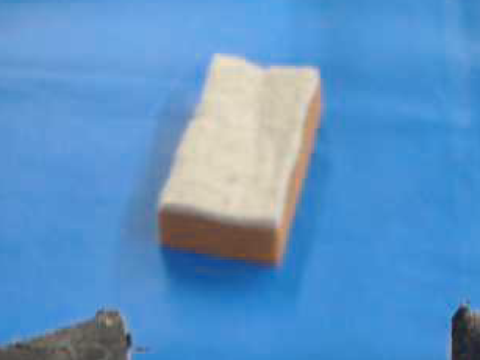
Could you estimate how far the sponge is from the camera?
~45.3 cm
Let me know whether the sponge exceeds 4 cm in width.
Yes
